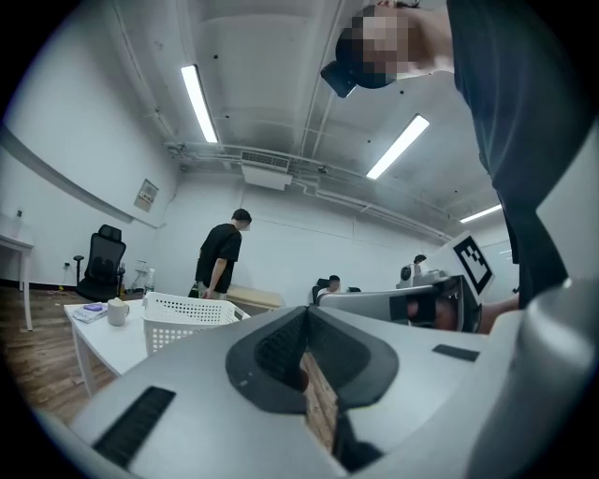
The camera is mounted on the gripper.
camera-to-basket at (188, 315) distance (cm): 45
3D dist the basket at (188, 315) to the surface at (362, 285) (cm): 313
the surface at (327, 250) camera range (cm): 298
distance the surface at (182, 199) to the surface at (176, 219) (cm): 48
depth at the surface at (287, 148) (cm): 249
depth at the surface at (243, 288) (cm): 234
